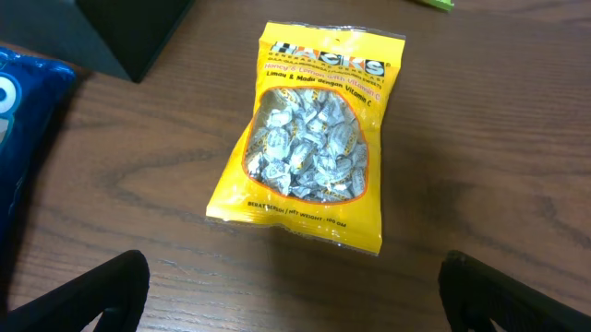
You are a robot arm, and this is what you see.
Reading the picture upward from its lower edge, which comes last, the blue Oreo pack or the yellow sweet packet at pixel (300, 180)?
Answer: the blue Oreo pack
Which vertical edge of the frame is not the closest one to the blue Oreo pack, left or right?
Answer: right
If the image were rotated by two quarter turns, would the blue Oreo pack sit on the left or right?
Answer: right
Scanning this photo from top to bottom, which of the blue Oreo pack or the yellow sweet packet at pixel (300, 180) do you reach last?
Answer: the yellow sweet packet
